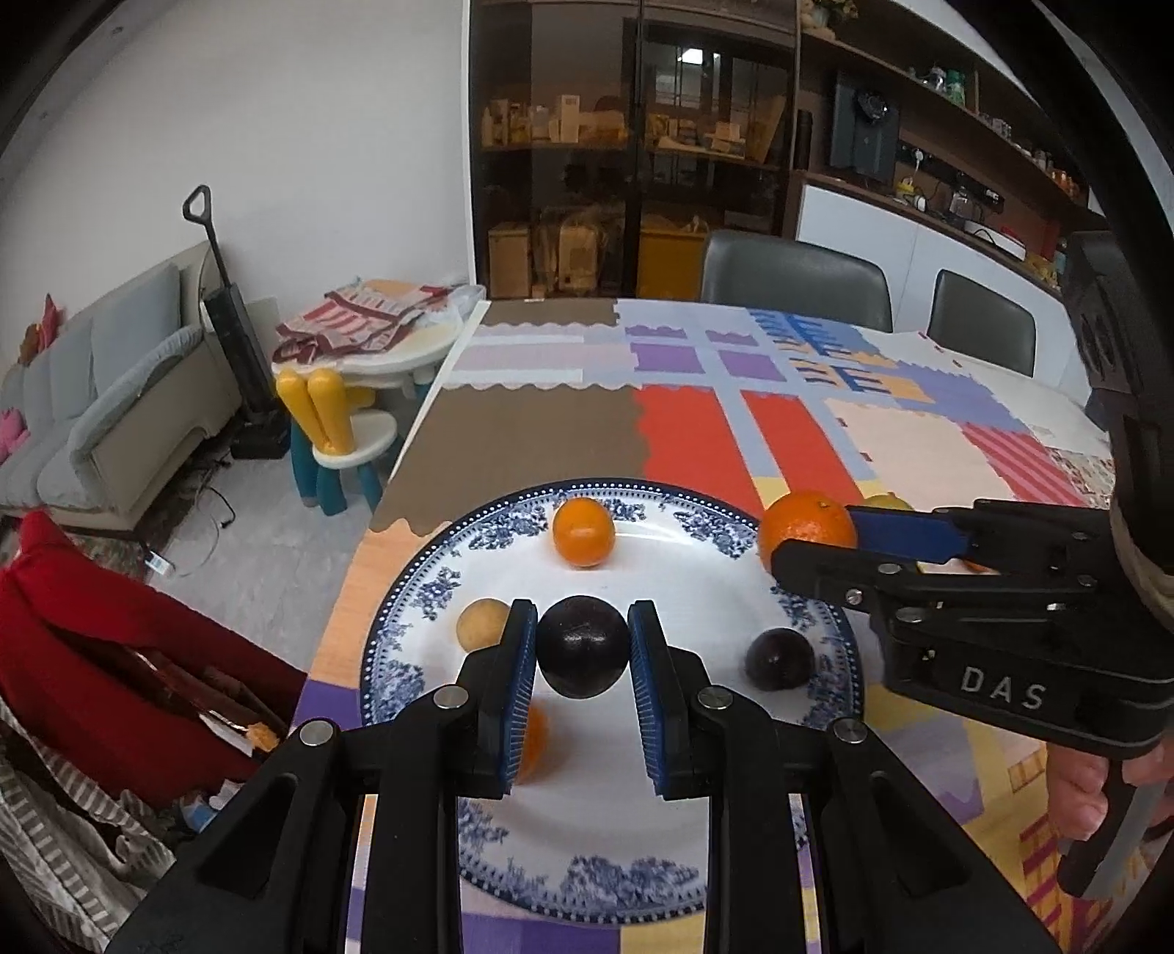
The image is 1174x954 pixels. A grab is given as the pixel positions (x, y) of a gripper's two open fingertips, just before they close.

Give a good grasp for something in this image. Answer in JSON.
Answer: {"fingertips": [[534, 542], [635, 540]]}

